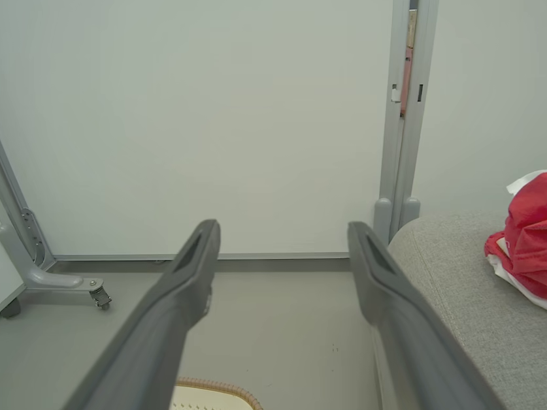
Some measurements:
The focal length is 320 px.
The depth of the seat at pixel column 462, row 283 is thirty-five centimetres.
The real-world distance between the seat at pixel column 462, row 283 and the point at column 242, row 275 is approximately sixty-six centimetres.
The 3D distance between the point at column 393, row 339 and the point at column 36, row 128 comes to ninety-five centimetres.
Comparing how far the point at column 394, row 192 and the point at column 448, row 220 are from the camera, the nearer is the point at column 448, row 220.
The point at column 207, row 378 and the point at column 394, row 192 sit about fifty-nine centimetres from each other.
Looking through the camera, the point at column 242, row 275 is about ninety-three centimetres away.
The point at column 207, row 378 appears at a camera distance of sixty-five centimetres.
The estimated depth of the point at column 393, row 339 from the camera is seven centimetres.
